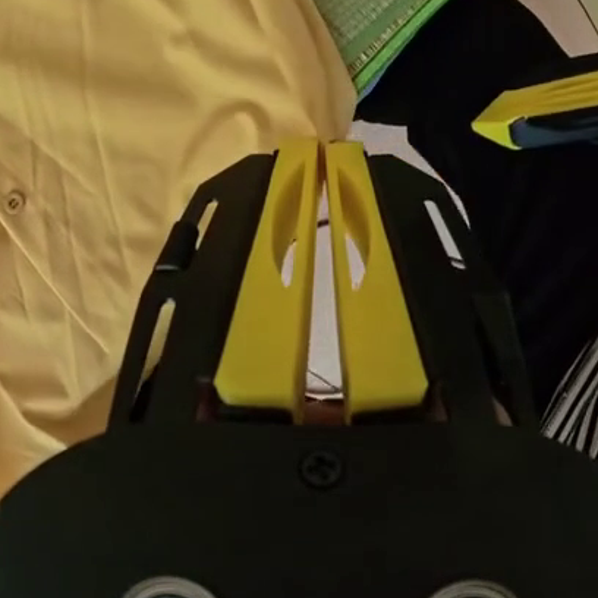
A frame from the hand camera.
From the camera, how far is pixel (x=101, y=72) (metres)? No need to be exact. approx. 0.24 metres
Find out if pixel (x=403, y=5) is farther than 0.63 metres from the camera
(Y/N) N
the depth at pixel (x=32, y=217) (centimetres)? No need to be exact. approx. 25 centimetres
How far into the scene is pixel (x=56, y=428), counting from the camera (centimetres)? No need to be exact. approx. 30 centimetres
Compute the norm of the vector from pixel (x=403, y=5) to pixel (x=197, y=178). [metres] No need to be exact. approx. 0.23 metres
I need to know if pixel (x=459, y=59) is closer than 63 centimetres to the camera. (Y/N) Y
